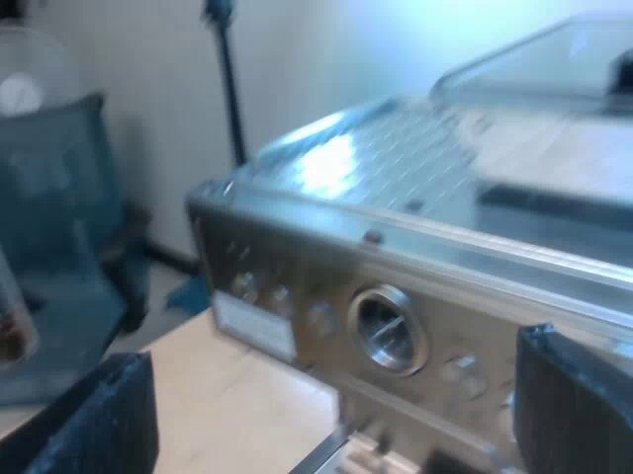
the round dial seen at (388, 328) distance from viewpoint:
280 mm.
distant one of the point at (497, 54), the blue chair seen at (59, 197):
The blue chair seen at (59, 197).
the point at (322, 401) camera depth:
668 mm.
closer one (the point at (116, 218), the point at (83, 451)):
The point at (83, 451).
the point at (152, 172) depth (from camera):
2178 mm.
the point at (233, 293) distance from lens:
372 mm.
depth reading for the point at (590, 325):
201 mm.
